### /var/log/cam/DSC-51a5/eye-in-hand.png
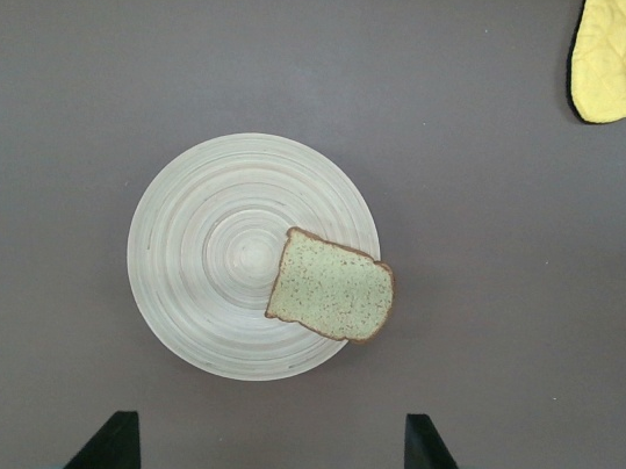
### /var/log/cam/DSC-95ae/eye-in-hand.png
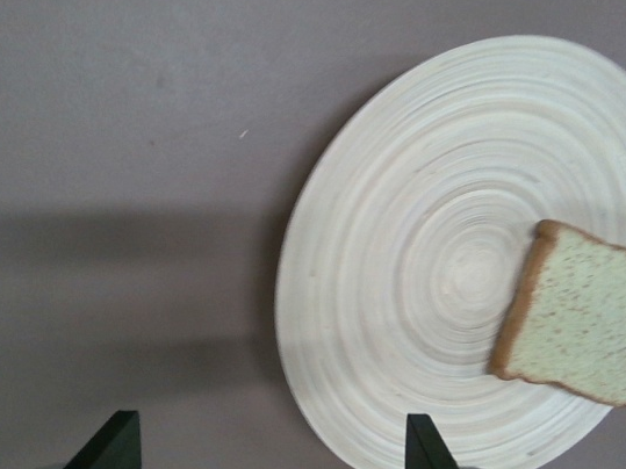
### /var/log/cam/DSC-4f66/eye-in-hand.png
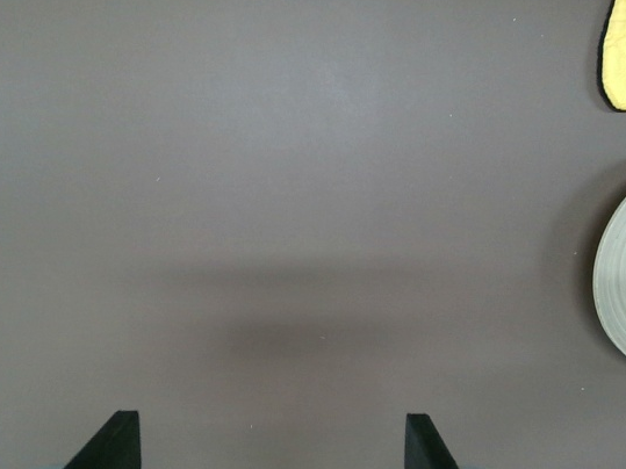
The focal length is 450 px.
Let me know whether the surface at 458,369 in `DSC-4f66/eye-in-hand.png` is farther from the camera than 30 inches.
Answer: no
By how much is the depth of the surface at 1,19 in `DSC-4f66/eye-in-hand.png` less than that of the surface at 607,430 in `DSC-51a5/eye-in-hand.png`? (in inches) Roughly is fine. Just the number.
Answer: 3
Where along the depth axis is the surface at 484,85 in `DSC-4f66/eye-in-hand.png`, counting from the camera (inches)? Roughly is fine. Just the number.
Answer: 22
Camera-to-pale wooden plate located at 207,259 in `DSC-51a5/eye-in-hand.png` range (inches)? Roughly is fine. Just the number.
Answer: 22
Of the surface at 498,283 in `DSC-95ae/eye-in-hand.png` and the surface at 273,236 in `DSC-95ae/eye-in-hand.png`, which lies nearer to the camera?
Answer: surface at 273,236 in `DSC-95ae/eye-in-hand.png`
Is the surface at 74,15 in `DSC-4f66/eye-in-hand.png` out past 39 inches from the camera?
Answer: no
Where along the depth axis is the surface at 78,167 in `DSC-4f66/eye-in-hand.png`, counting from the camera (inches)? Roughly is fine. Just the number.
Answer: 22
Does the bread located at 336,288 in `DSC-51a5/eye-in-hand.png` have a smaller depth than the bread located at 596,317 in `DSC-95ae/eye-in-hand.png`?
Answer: no
